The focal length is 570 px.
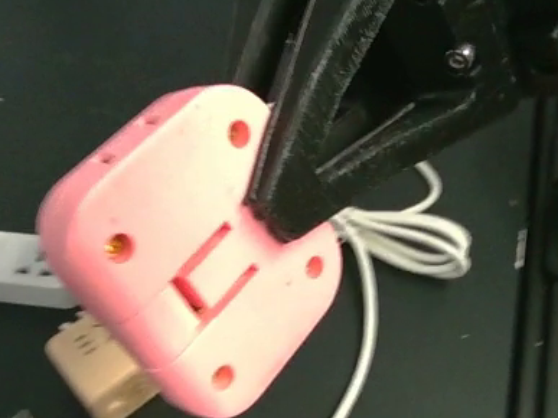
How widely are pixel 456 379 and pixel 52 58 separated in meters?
0.560

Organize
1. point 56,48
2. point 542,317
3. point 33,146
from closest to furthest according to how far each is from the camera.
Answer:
point 542,317
point 33,146
point 56,48

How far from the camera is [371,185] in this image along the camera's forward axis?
138 mm

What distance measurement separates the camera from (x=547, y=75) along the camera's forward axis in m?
0.150

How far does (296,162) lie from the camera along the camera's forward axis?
0.124 m

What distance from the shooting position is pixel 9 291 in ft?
1.431

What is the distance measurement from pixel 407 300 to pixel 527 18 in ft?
1.138

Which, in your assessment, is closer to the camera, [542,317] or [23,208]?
[542,317]

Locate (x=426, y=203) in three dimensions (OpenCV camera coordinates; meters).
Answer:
(0.133, -0.004, 0.523)

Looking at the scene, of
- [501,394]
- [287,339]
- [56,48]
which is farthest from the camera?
[56,48]

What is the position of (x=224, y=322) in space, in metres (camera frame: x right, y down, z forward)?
(-0.012, 0.025, 0.123)

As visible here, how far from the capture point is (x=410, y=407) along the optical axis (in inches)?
15.99

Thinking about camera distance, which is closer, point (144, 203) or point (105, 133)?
point (144, 203)

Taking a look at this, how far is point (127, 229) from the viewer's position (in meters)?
0.106

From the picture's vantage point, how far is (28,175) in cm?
54.4

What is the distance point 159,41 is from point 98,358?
1.477ft

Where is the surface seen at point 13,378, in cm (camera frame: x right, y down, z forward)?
(-19.9, 12.7, 40.7)

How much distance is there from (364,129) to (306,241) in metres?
0.034

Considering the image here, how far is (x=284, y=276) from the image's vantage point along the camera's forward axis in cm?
13.4

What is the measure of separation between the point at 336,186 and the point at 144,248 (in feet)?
0.155

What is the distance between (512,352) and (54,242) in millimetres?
421

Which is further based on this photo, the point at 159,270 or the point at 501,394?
the point at 501,394

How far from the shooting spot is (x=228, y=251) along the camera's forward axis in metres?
0.122
